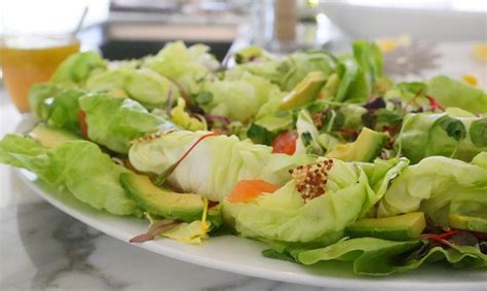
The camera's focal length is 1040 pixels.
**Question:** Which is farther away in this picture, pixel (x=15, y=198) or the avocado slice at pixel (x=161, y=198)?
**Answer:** Pixel (x=15, y=198)

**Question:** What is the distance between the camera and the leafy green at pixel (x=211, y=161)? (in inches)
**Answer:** 30 inches

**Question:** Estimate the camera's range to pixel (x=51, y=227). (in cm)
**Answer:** 84 centimetres

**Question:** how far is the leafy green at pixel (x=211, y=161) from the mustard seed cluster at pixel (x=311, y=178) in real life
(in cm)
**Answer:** 9 centimetres

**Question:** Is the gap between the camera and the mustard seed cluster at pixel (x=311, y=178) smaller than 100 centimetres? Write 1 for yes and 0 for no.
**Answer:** 1

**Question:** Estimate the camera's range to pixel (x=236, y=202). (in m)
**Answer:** 0.73 metres

